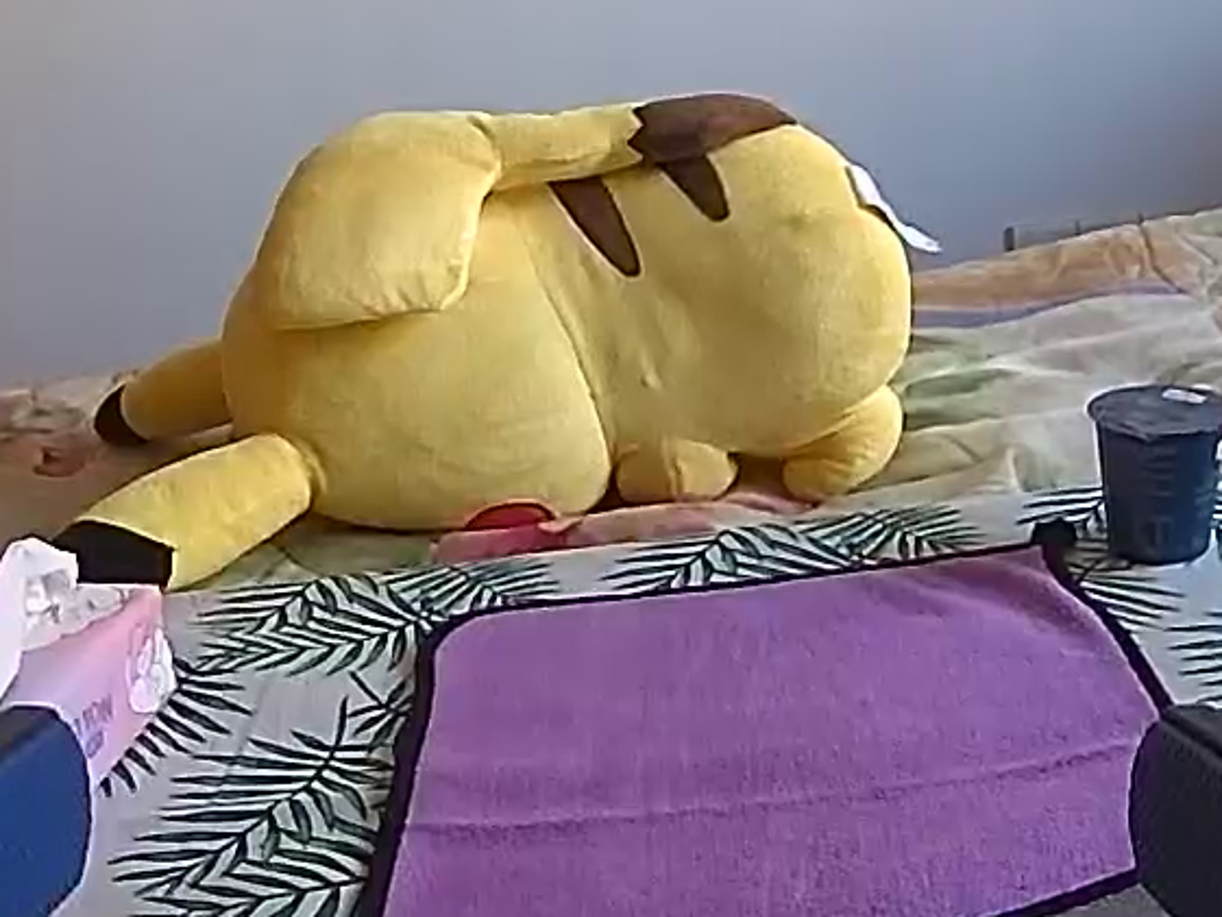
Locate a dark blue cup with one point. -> (1157,473)
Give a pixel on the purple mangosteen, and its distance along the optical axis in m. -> can't see any purple mangosteen
